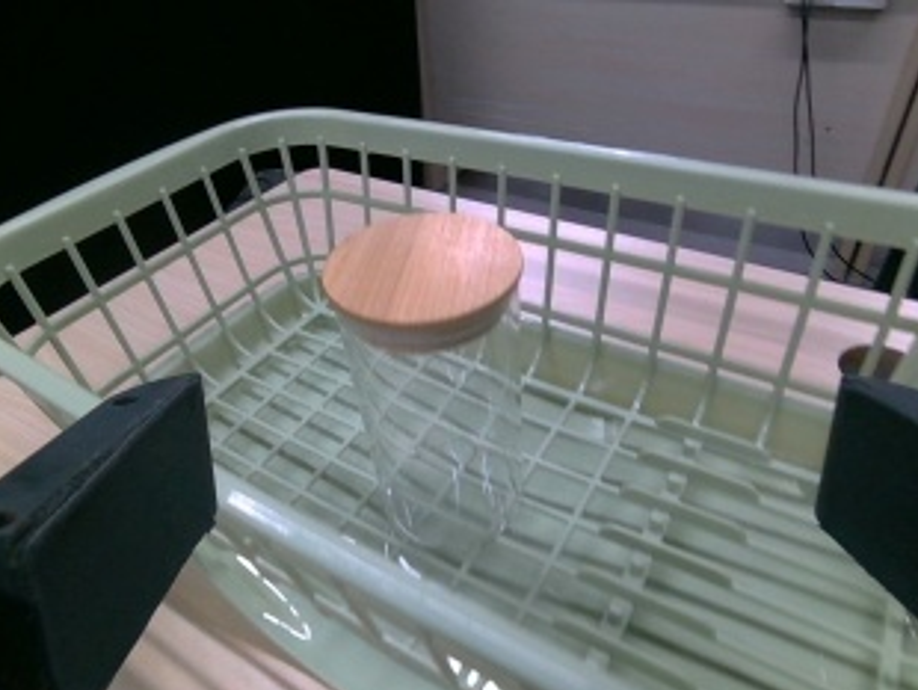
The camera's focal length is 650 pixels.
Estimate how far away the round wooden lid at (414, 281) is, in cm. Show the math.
Physical size ~ 6.3 cm
Edges: (324, 281), (516, 281)
Size in pixels = 516 - 324 = 192 px
Depth = focal length * physical size / size in pixels = 650 * 6.3 / 192 = 21.3 cm
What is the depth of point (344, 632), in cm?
27.9
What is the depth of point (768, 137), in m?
1.448
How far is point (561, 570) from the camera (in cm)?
26.6
